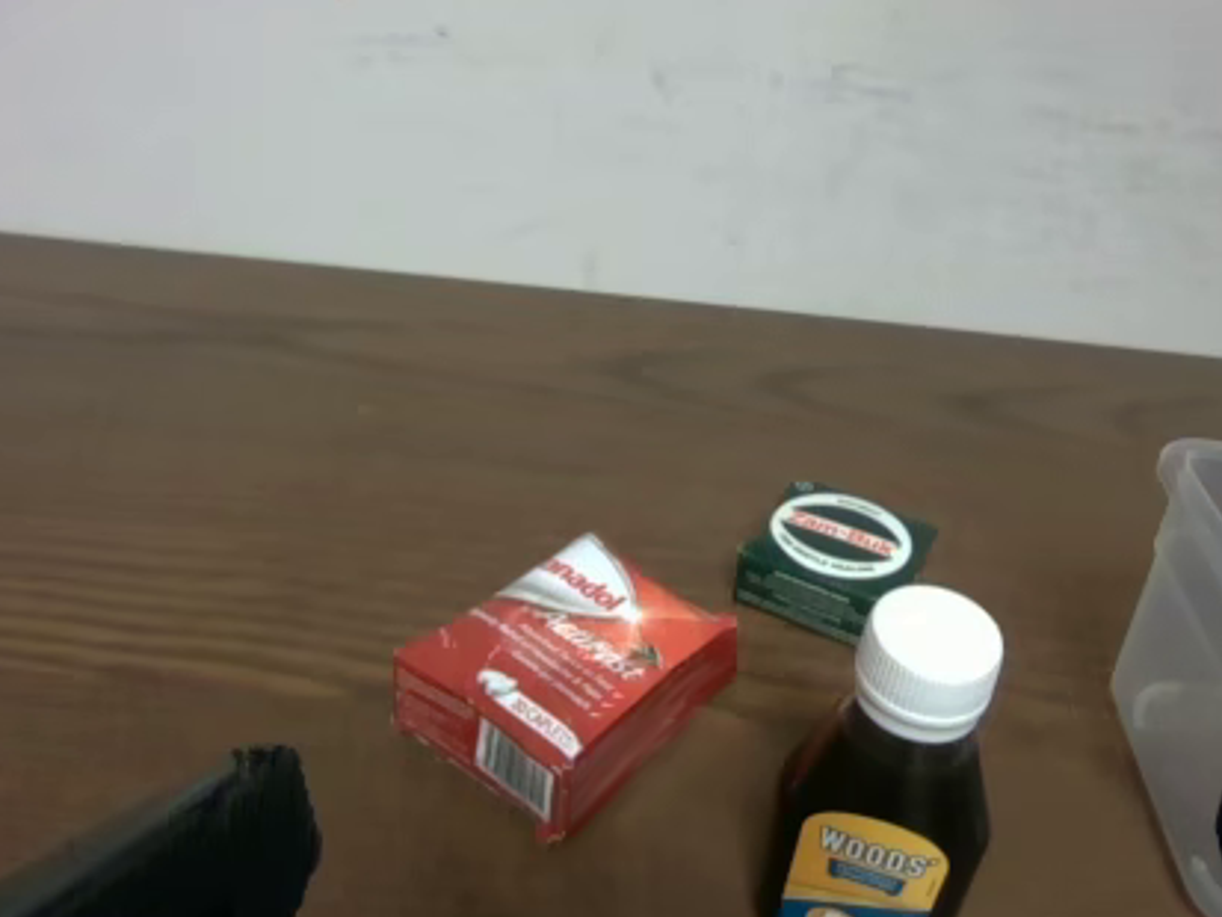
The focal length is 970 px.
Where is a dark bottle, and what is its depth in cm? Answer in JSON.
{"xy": [877, 835], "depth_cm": 22.1}
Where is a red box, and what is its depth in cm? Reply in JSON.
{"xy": [548, 687], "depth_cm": 28.1}
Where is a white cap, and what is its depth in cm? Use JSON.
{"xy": [930, 649], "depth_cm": 20.4}
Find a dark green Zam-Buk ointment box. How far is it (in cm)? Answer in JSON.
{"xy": [838, 551], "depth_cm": 37.0}
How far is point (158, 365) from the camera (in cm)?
48.3
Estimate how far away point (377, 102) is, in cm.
55.3
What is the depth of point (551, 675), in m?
0.284
